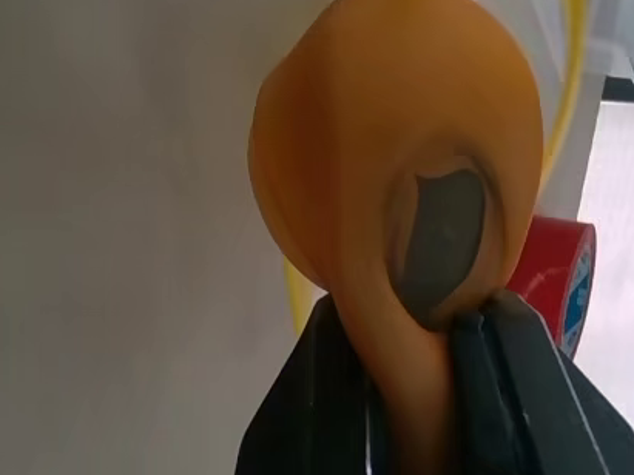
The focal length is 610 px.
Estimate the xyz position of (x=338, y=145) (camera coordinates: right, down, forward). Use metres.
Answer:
(0.002, -0.009, 0.063)

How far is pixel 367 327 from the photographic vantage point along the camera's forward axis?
0.064m

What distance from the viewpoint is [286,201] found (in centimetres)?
7.0

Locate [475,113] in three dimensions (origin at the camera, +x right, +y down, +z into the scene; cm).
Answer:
(1.8, -1.4, 6.9)

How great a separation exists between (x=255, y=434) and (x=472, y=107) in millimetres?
43

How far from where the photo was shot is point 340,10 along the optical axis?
6.5cm

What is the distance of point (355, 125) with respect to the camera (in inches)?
2.49

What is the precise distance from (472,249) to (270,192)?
0.025 metres

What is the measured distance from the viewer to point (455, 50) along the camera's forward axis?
0.218 feet

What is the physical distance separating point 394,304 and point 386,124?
0.76 inches

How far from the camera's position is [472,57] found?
0.067 metres

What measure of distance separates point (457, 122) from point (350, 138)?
0.013m

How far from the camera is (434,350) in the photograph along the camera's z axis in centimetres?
6.6

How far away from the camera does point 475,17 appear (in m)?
0.069

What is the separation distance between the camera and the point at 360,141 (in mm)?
63

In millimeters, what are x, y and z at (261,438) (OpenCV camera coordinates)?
(-5, 20, 61)

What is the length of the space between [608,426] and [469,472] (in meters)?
0.015
